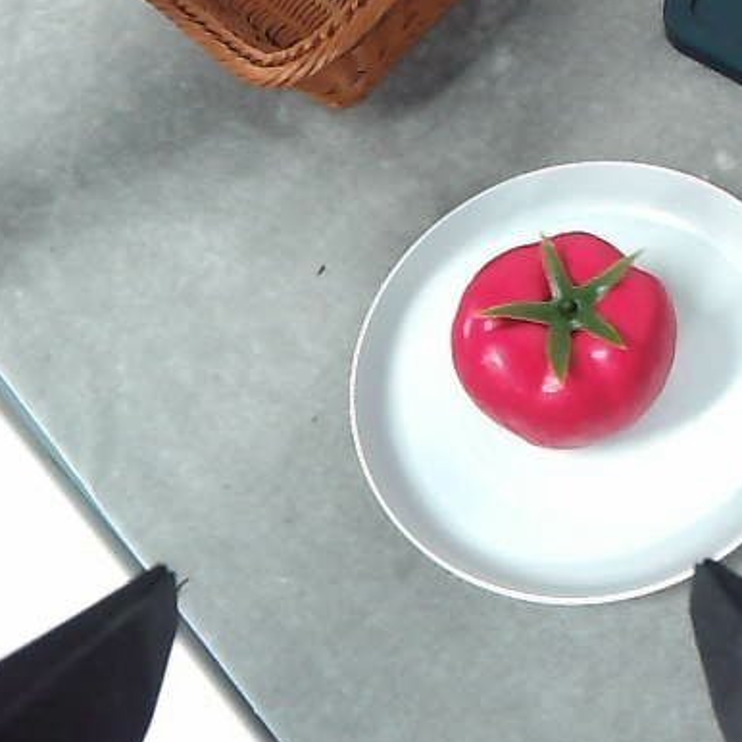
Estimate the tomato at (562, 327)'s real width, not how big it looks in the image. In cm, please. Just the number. 7.8
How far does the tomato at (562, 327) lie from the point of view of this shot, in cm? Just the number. 29.5
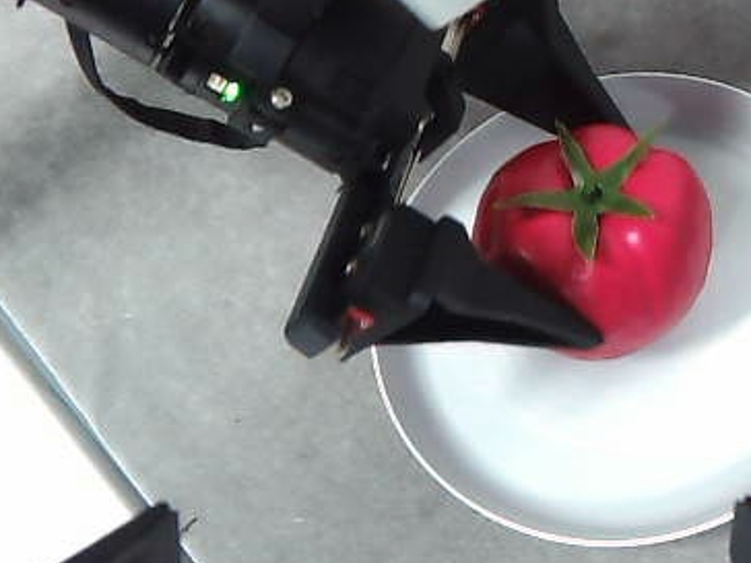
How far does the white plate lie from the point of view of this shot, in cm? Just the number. 32.9
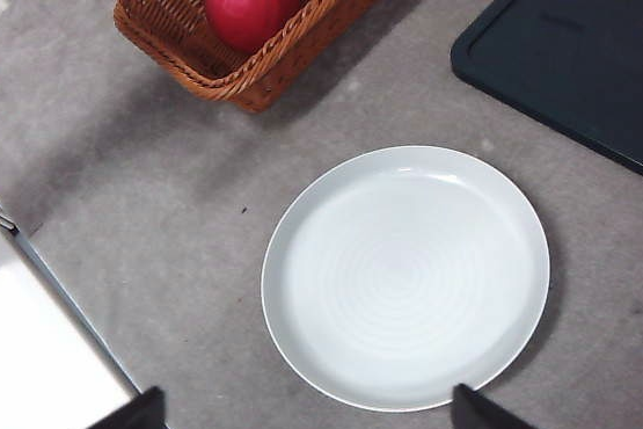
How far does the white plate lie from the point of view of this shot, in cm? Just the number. 34.9
